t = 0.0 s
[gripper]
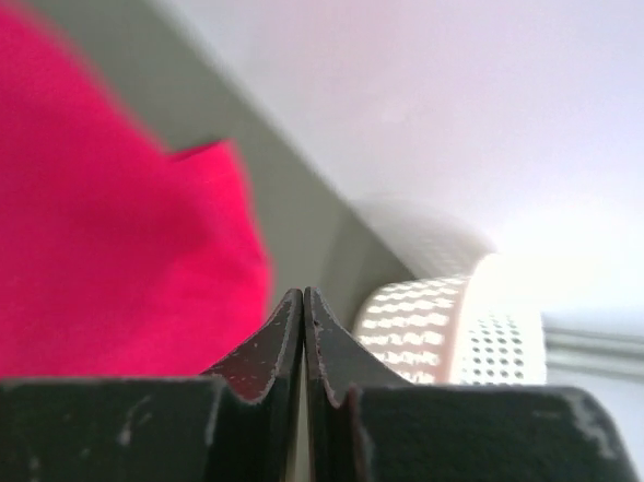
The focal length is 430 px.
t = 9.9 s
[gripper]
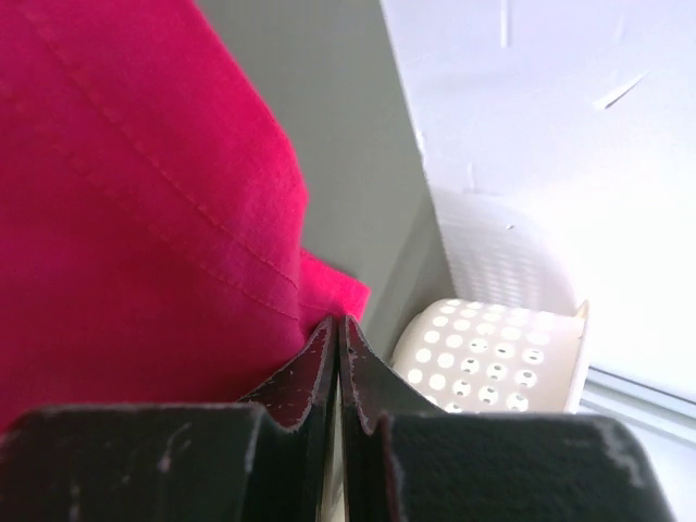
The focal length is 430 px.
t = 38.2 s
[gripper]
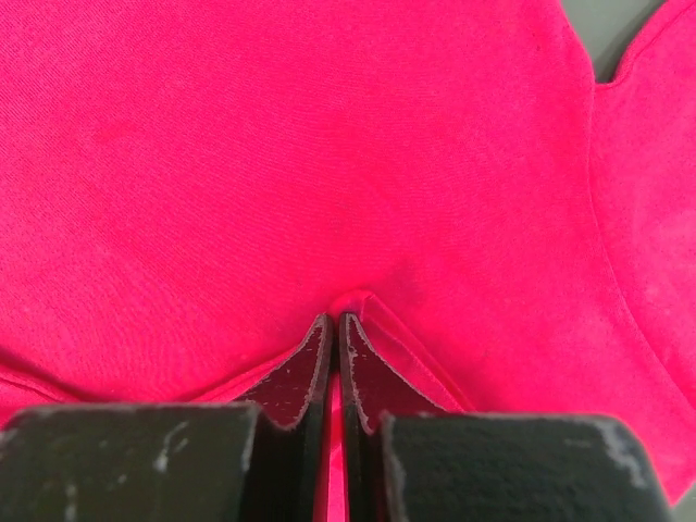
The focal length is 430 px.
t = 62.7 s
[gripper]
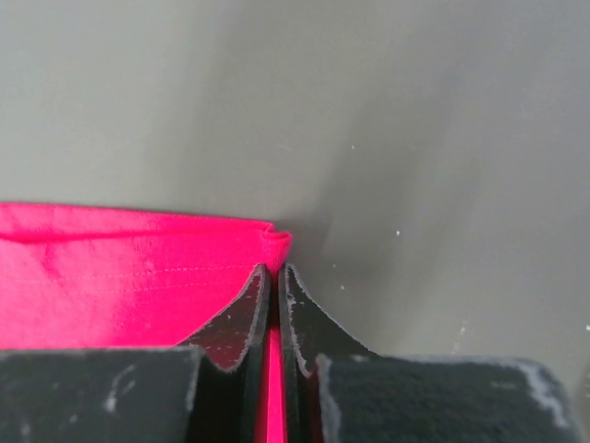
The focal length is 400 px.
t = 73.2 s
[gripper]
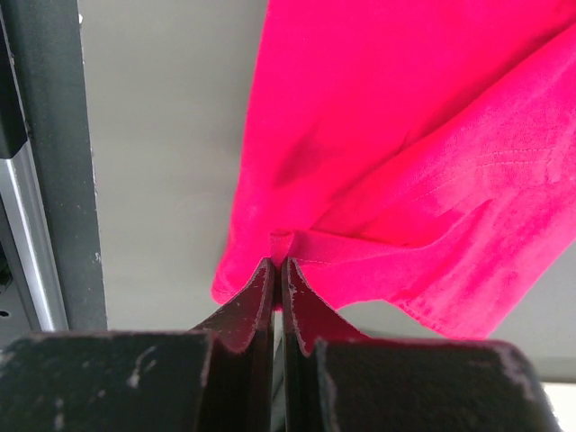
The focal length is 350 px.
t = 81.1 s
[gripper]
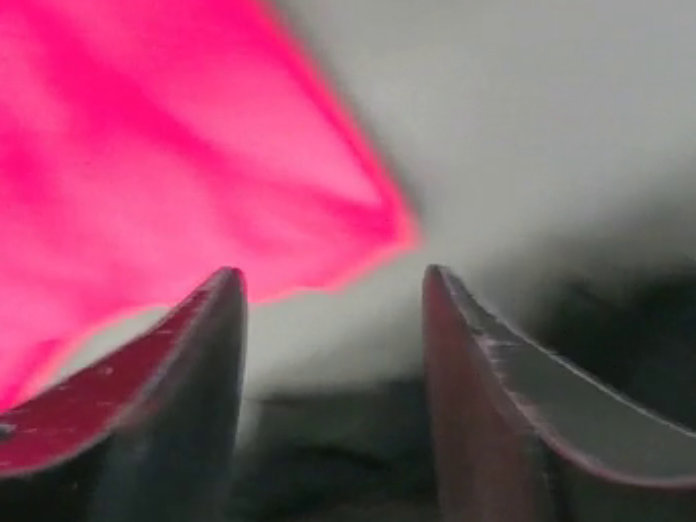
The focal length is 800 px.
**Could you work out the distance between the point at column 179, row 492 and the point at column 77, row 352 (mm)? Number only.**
232

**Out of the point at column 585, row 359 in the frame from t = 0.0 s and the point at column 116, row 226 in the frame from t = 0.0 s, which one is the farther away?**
point at column 585, row 359 in the frame from t = 0.0 s

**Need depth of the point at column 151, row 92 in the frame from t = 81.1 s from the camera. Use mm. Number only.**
255

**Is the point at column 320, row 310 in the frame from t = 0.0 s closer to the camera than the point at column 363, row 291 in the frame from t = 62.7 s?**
yes

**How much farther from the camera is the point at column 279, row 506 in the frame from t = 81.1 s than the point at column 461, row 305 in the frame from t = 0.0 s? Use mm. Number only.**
50

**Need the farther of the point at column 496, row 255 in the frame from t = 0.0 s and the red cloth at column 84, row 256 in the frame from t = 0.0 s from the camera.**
point at column 496, row 255 in the frame from t = 0.0 s

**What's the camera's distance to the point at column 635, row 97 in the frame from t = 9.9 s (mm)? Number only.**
121

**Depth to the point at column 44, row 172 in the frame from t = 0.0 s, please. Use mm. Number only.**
146

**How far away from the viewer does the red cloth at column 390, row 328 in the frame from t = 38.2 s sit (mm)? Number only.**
157

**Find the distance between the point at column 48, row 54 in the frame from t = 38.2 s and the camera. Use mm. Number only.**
106

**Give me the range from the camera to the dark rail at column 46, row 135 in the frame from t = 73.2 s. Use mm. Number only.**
194

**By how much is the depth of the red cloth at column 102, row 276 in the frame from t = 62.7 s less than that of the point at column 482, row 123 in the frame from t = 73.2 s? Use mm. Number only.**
24

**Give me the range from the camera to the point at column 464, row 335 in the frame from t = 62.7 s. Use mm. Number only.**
151

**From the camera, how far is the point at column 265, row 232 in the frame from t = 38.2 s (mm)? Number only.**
136

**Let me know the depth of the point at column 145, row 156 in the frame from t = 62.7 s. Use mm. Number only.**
149

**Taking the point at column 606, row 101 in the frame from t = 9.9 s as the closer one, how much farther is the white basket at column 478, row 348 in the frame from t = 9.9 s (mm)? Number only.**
82

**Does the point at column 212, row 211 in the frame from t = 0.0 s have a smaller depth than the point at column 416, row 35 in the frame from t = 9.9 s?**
no

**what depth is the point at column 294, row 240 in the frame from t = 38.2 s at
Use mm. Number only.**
139

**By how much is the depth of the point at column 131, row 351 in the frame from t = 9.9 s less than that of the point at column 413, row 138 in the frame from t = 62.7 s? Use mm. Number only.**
56

